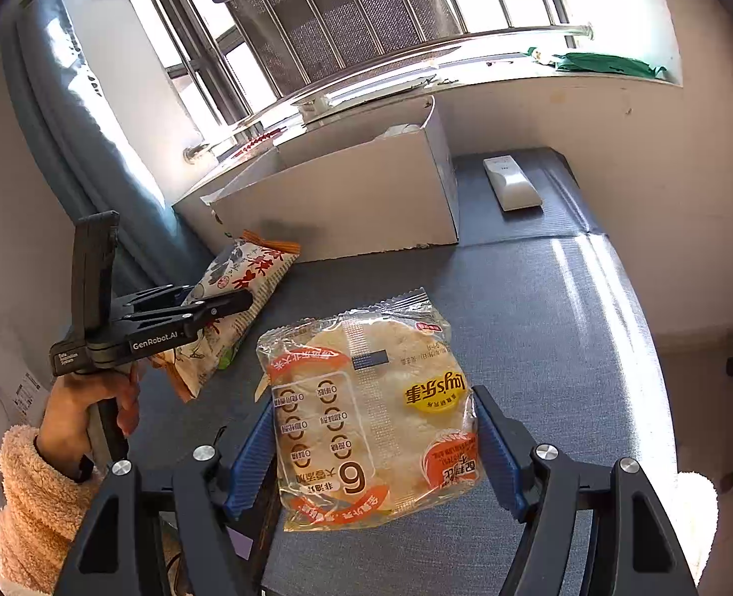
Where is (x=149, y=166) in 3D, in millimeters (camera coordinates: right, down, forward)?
(-609, -376, 647)

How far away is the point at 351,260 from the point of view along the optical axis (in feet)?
1.108

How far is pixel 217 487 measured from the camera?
0.203 feet

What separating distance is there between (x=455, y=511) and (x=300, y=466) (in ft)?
0.328

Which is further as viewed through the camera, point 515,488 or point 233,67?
point 233,67

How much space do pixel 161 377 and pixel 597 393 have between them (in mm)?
454

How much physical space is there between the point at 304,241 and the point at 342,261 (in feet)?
0.171

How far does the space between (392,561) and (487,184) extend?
1.300 feet

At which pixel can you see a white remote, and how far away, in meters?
(512,190), 0.285 meters

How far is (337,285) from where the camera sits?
31.4 cm

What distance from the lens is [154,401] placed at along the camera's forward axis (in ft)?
0.989

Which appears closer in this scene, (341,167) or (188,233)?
(341,167)

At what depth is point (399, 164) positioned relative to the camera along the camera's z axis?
0.245m

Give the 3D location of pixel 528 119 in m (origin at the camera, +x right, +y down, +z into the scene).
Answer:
(0.249, -0.281, 0.371)

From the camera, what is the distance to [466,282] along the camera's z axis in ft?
0.818

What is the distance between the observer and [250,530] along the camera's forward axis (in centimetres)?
14.7

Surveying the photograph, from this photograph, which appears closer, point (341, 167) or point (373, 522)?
point (373, 522)

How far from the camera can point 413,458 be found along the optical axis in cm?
9.0
